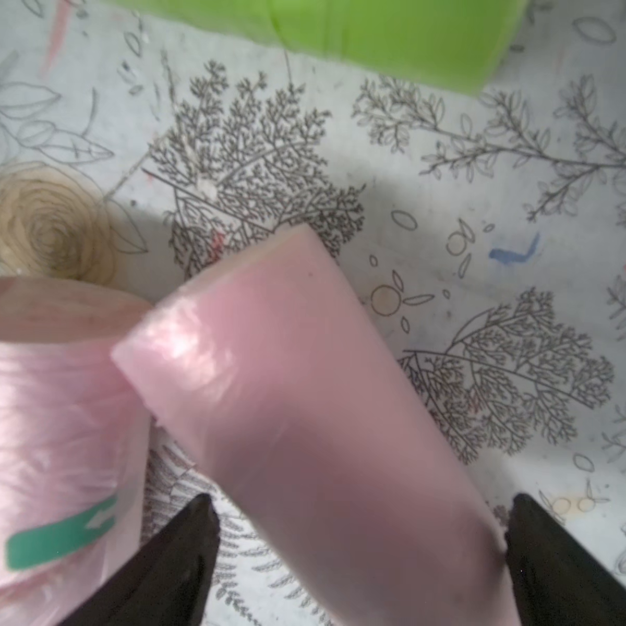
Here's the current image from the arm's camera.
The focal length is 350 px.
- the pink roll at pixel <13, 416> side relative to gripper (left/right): Left
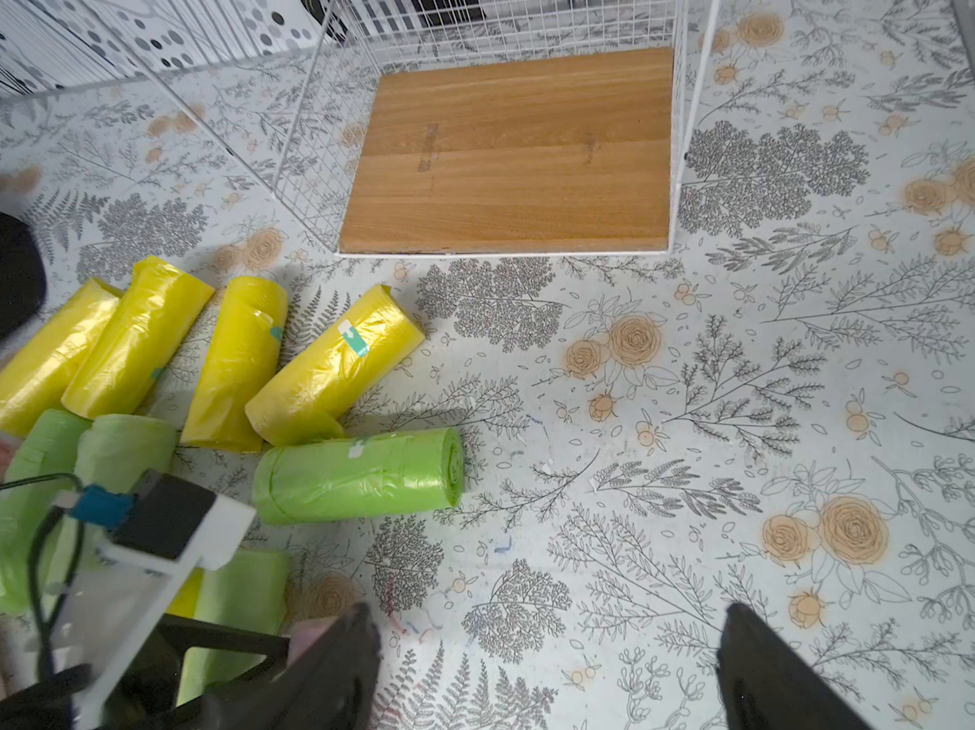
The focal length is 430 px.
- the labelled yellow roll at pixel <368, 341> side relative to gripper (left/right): Left
